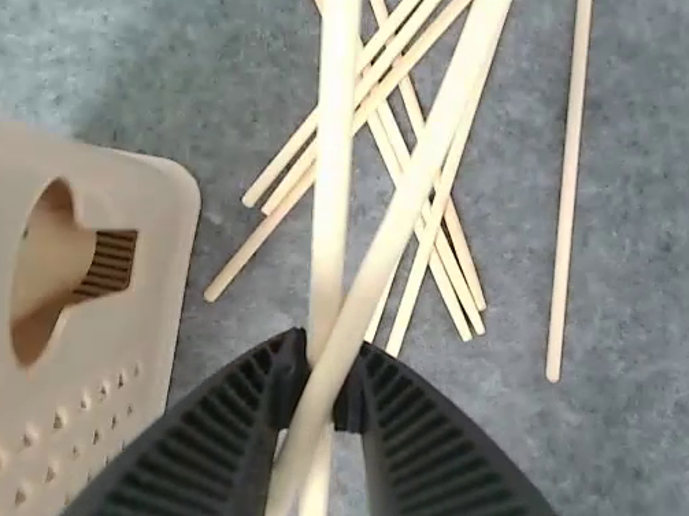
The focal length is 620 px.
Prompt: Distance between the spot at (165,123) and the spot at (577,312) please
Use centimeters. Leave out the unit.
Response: 20.1

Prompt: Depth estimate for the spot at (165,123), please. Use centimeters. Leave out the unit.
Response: 28.2

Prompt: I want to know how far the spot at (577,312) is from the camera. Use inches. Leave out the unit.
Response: 10.6

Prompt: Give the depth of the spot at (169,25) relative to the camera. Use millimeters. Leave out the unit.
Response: 279

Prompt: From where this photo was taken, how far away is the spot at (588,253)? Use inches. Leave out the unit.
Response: 10.5

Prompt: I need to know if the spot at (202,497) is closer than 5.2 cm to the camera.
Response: No.

